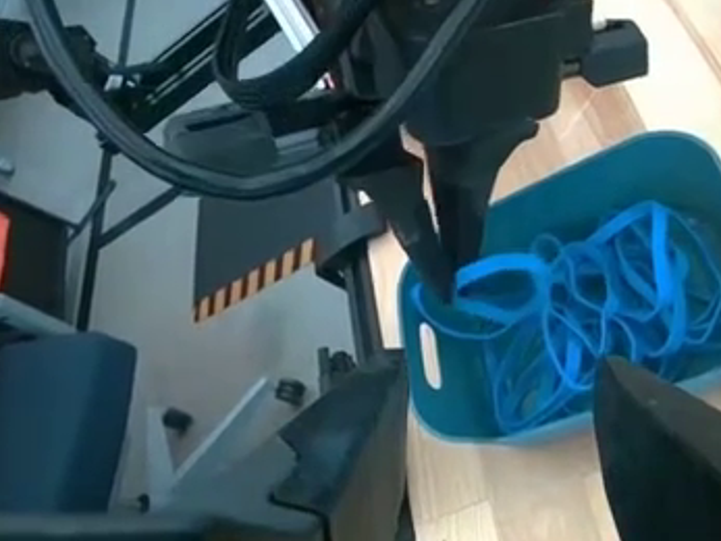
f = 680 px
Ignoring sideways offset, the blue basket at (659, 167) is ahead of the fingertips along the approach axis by 0.189 meters.
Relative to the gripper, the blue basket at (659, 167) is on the right.
